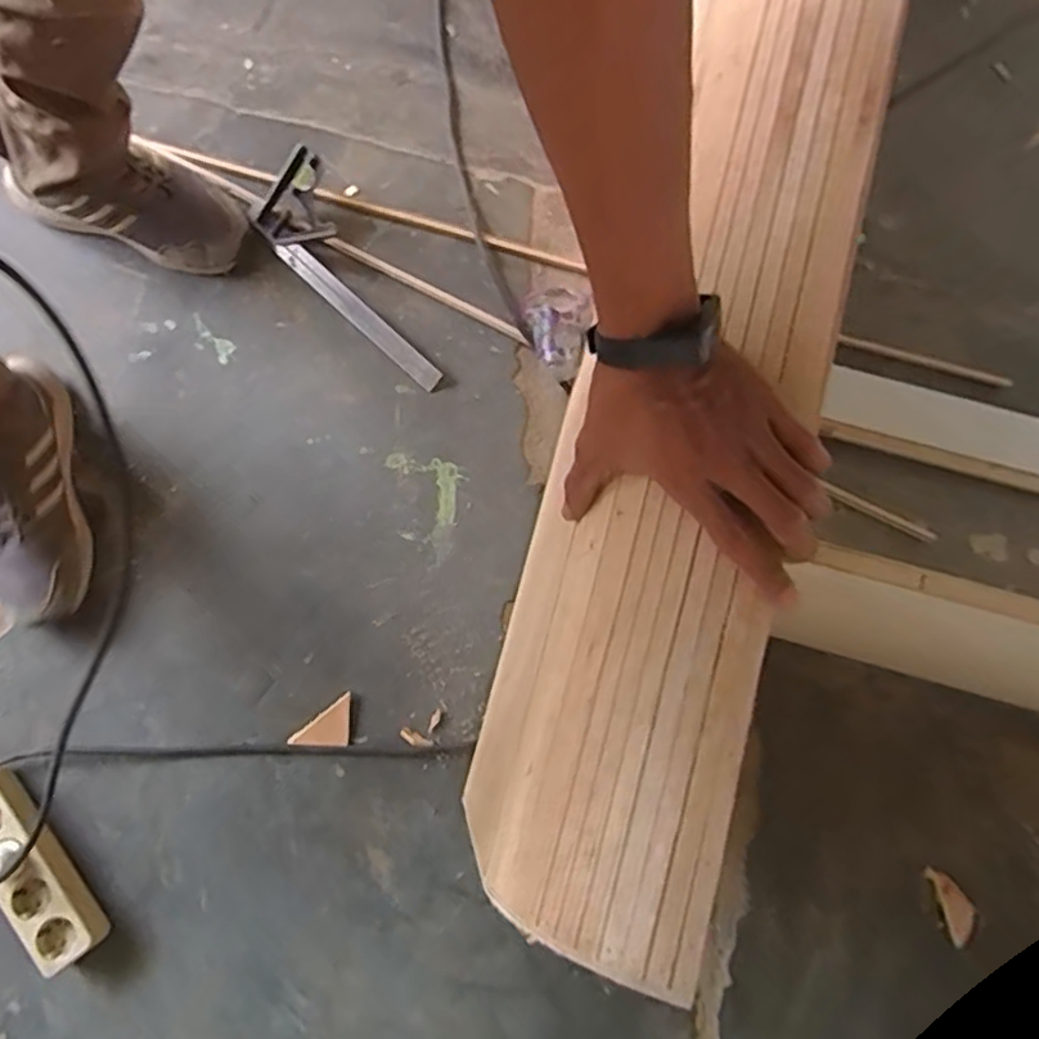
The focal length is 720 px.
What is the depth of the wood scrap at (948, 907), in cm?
70.9
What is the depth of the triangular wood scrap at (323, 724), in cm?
73.9
